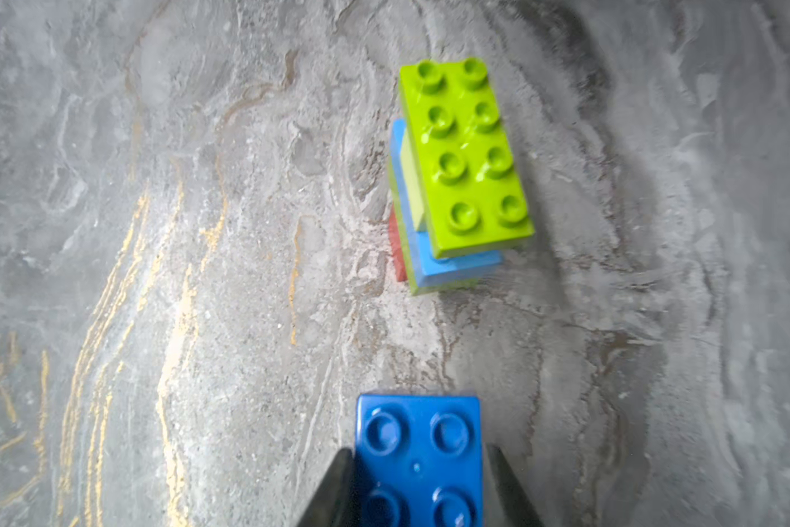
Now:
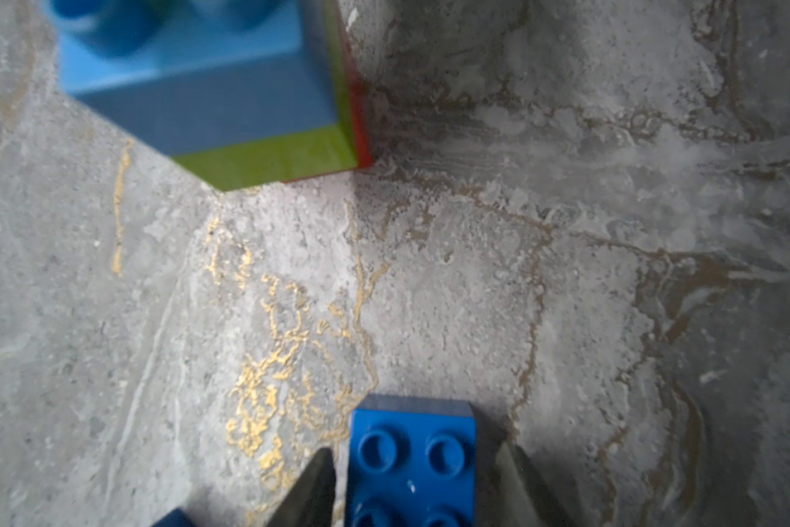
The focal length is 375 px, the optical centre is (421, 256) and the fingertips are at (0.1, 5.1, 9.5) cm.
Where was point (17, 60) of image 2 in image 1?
[215, 204]
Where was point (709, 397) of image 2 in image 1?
[624, 406]
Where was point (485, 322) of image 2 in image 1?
[513, 370]
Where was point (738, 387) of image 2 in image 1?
[637, 400]
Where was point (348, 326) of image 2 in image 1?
[438, 374]
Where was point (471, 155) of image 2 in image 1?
[499, 275]
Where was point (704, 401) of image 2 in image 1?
[622, 408]
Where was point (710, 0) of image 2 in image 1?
[610, 198]
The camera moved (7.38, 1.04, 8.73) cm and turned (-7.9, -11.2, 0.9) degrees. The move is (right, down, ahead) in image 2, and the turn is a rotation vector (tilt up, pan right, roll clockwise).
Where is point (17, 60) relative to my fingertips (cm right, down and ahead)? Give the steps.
Match in image 1: (215, 204)
Lens distortion: small
Corrected for the turn = (215, 204) rotated by (7.9, 11.2, -0.9) degrees = (297, 159)
Disparity in x = 297 − 17 = 280 px
Pixels from centre = 297 − 421 = -124 px
Depth = (focal length × move right − pixels from centre × move ahead) ÷ disparity = (375 × 7.38 − (-124) × 8.73) ÷ 280 = (2767.5 − (-1082.52)) ÷ 280 = 3850.02 ÷ 280 = 13.8 cm
Right of the camera ≈ -14.9 cm
Down from the camera ≈ -6.8 cm
Offset = (right, down, depth) − fingertips = (-14.9, -6.8, 13.8) − (0.1, 5.1, 9.5) = (-15.0, -11.9, 4.3) cm
Between the fingers? no
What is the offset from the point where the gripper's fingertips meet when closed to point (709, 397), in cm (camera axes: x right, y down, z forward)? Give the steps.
Match in image 1: (624, 406)
Lens distortion: small, but non-square pixels can throw off triangulation
Depth by eye ≈ 11.3 cm
Right of the camera ≈ 8.7 cm
Down from the camera ≈ 4.0 cm
Offset = (right, down, depth) − fingertips = (8.7, 4.0, 11.3) − (0.1, 5.1, 9.5) = (8.6, -1.1, 1.8) cm
Between the fingers? no
